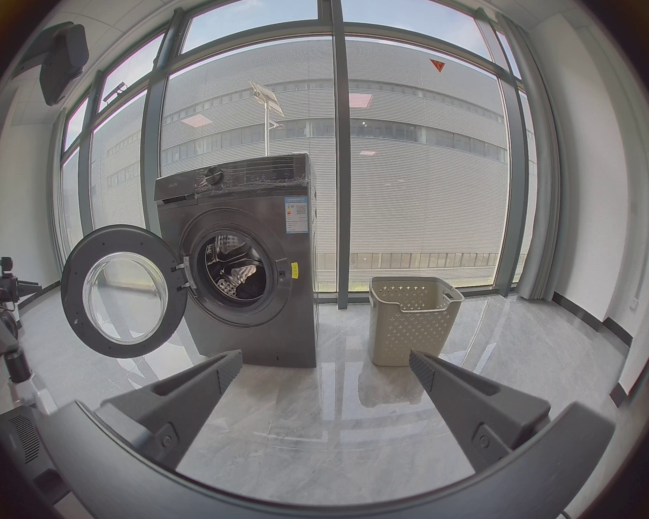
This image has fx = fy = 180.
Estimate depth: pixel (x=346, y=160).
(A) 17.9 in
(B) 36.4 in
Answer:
B
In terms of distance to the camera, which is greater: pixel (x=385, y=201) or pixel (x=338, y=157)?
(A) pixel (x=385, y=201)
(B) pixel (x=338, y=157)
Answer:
A
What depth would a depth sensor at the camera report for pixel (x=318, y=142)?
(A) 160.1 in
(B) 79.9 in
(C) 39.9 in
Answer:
C
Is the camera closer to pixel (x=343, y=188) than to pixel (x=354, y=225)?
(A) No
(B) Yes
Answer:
B
